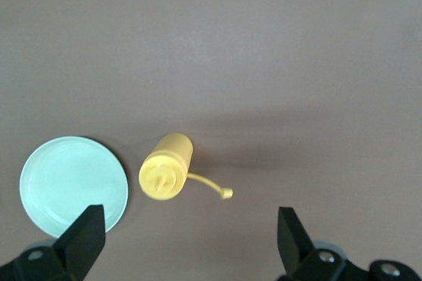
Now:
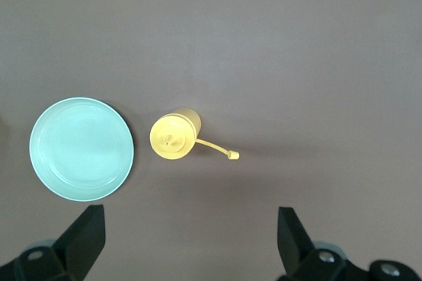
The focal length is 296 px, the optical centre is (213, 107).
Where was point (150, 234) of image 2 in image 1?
[156, 262]
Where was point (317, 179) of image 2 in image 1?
[317, 187]
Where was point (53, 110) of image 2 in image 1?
[39, 153]
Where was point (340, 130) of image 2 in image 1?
[334, 135]
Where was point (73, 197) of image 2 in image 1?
hidden
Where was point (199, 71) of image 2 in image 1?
[183, 93]
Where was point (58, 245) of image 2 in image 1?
on the gripper
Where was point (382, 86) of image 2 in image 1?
[372, 85]
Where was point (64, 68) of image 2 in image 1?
[44, 108]
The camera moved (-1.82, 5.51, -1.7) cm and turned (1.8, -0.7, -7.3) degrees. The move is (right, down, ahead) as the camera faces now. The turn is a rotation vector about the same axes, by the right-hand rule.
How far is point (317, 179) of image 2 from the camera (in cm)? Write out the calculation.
In image 1: (317, 187)
Lens distortion: small
Without the rotation = (317, 187) rotated by (-1.8, 0.7, 7.3) degrees = (310, 210)
Parallax in y = 210 - 179 = 31 px
Pixels from centre = 210 - 107 = 103 px
Depth = (focal length * move down - pixels from centre * move ahead) / parallax = (296 * 5.51 - 103 * (-1.7)) / 31 = (1630.96 - (-175.1)) / 31 = 1806.06 / 31 = 58.3 cm
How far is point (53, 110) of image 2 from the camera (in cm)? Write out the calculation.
In image 1: (39, 153)
Lens distortion: small
Without the rotation = (39, 153) rotated by (-1.8, 0.7, 7.3) degrees = (38, 140)
Parallax in y = 140 - 110 = 30 px
Pixels from centre = 140 - 107 = 33 px
Depth = (focal length * move down - pixels from centre * move ahead) / parallax = (296 * 5.51 - 33 * (-1.7)) / 30 = (1630.96 - (-56.1)) / 30 = 1687.06 / 30 = 56.2 cm
